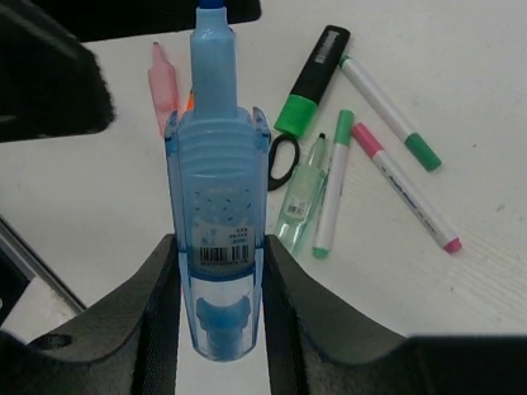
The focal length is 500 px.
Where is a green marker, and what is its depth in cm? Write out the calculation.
Pixel: (354, 71)
Endpoints: (343, 58), (436, 169)
Size in pixels = sqrt((436 - 343)^2 + (169 - 58)^2) = 145 px
Actual size: about 12.0 cm
Distance = focal length * actual size / size in pixels = 500 * 12.0 / 145 = 41.4 cm
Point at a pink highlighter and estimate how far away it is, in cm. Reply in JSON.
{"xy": [162, 80], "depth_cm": 48.2}
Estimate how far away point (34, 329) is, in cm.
46.0
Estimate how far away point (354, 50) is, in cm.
43.0
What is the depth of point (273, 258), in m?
0.120
